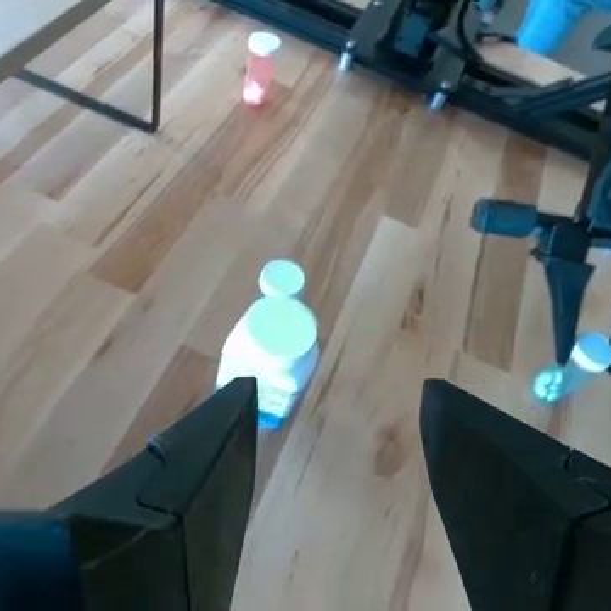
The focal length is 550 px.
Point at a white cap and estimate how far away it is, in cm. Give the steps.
Pixel: (282, 280)
Edge pixels: (258, 278), (304, 278)
Span in the image = 304 - 258 = 46 px
True span ≈ 2.8 cm
Distance = focal length × true span / span in the image = 550 × 2.8 / 46 = 33.5 cm
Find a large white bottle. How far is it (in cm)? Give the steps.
Pixel: (270, 347)
Edge pixels: (236, 324), (315, 364)
Span in the image = √((315 - 236)² + (364 - 324)²) = 89 px
True span ≈ 4.7 cm
Distance = focal length × true span / span in the image = 550 × 4.7 / 89 = 29.0 cm
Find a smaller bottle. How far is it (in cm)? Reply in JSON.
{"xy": [560, 379], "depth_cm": 38.3}
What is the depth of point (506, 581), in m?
0.074
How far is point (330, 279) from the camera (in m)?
0.420
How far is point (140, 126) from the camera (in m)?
0.466
